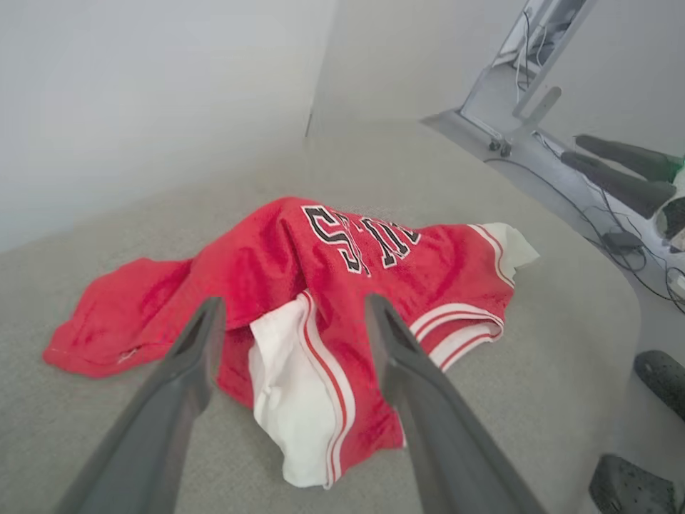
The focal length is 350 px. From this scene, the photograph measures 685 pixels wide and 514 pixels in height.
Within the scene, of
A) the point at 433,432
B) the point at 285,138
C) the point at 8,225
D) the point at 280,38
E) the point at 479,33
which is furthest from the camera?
the point at 479,33

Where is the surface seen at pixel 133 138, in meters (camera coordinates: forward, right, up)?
(0.430, -0.278, 0.157)

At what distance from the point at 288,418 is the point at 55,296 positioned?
21.6 centimetres

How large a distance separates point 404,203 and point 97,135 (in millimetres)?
393

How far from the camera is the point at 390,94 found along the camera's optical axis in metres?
0.931

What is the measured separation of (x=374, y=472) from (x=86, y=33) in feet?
1.564

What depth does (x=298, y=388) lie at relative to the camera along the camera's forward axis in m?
0.243

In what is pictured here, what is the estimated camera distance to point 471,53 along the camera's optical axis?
3.458ft

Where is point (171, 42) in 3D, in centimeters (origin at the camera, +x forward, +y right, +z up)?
(37.9, -19.9, 25.2)

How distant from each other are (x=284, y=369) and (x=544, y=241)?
1.367 feet

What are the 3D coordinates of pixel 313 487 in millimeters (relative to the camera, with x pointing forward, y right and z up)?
(243, -20, -159)

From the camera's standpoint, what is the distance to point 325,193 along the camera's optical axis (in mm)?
425

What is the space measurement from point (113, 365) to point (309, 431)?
0.493 feet

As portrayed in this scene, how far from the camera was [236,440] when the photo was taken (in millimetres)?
240

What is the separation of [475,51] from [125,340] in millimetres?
1190

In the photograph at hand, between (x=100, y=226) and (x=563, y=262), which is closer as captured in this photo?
(x=100, y=226)

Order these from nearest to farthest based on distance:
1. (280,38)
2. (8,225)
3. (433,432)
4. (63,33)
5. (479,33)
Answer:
(433,432) → (63,33) → (8,225) → (280,38) → (479,33)

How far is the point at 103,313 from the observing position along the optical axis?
257 millimetres

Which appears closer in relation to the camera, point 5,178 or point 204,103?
point 5,178

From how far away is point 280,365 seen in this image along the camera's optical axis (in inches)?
9.88

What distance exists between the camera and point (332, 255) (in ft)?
0.940

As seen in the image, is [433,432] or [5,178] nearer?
[433,432]

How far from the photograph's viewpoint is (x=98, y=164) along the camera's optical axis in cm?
42.0
